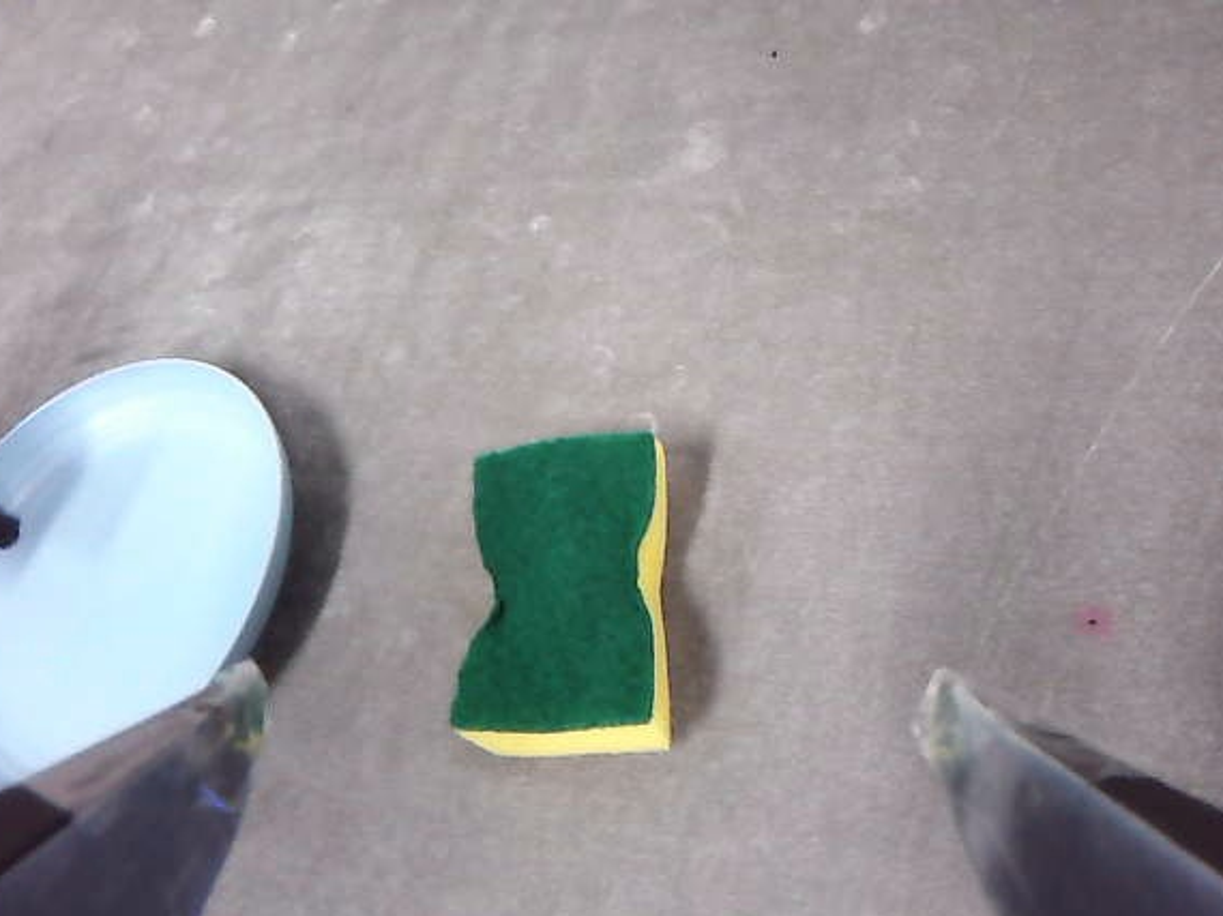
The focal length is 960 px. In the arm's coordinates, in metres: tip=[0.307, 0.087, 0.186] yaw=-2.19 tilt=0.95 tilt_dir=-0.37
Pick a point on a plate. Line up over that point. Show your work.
Plate: at (144, 481)
Spot straight below the gripper: (789, 901)
Error right in the picture ≈ -0.269 m
Error up in the picture ≈ 0.183 m
Picture right, in the arm's axes = (cos(yaw), sin(yaw)) = (cos(-2.19), sin(-2.19)) = (-0.580, -0.814)
Picture up, in the arm's axes = (-sin(yaw), cos(yaw)) = (0.814, -0.580)
Move = error right * picture right + error up * picture up = -0.269 * (-0.580, -0.814) + 0.183 * (0.814, -0.580) = (0.305, 0.113) m
Target = tip + move = (0.307, 0.087) + (0.305, 0.113) = (0.612, 0.200) m
Distance to move = sqrt(0.305^2 + 0.113^2) = 0.325 m
Already lined up (within 0.02 m)? 0.325 >= 0.02, so no
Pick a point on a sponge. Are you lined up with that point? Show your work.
Sponge: at (565, 670)
Spot straight below the gripper: (789, 901)
Error right in the picture ≈ -0.057 m
Error up in the picture ≈ 0.060 m
Picture right, in the arm's axes = (cos(yaw), sin(yaw)) = (cos(-2.19), sin(-2.19)) = (-0.580, -0.814)
Picture up, in the arm's axes = (-sin(yaw), cos(yaw)) = (0.814, -0.580)
Move = error right * picture right + error up * picture up = -0.057 * (-0.580, -0.814) + 0.060 * (0.814, -0.580) = (0.082, 0.012) m
Target = tip + move = (0.307, 0.087) + (0.082, 0.012) = (0.389, 0.099) m
Distance to move = sqrt(0.082^2 + 0.012^2) = 0.083 m
Lined up (within 0.02 m)? 0.083 >= 0.02, so no
